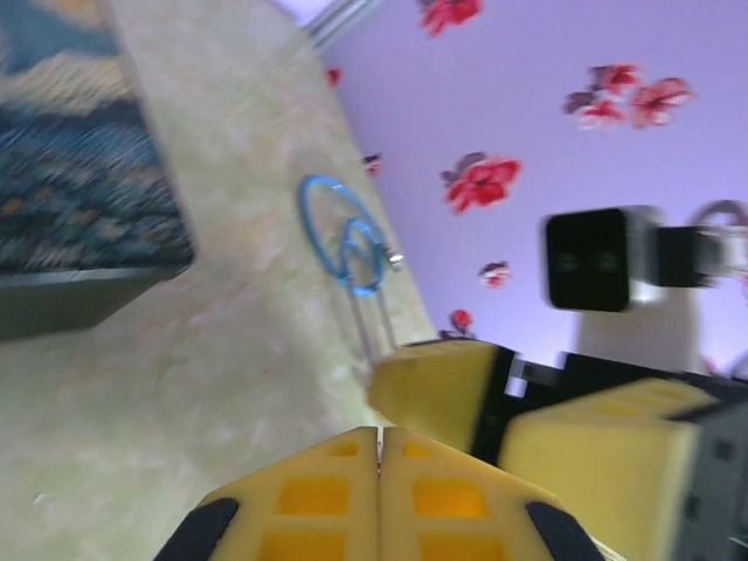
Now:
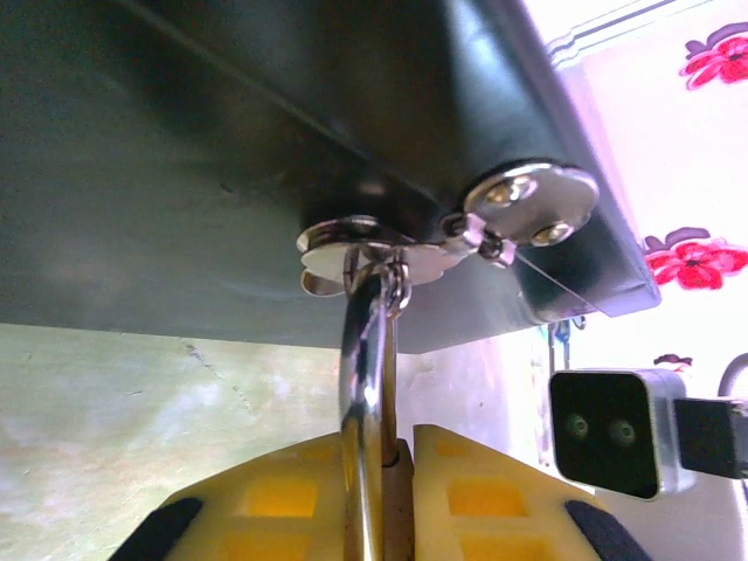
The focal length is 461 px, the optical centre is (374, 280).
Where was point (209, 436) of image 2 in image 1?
out of view
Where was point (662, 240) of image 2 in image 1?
[454, 171]
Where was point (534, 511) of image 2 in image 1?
on the gripper
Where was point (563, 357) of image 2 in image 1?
[379, 302]
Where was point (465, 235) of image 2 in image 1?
out of view
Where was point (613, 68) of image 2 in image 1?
[370, 36]
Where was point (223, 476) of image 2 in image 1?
on the gripper
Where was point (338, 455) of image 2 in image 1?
on the gripper
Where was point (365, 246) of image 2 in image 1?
out of view
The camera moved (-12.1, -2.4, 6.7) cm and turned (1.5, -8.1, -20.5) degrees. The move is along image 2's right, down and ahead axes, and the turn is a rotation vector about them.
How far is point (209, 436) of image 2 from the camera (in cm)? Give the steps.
Match in image 1: out of view, so can't triangulate
Estimated depth ≈ 13.1 cm
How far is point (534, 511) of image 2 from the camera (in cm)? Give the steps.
Match in image 1: it moves with the camera, so can't triangulate
Estimated depth ≈ 6.3 cm
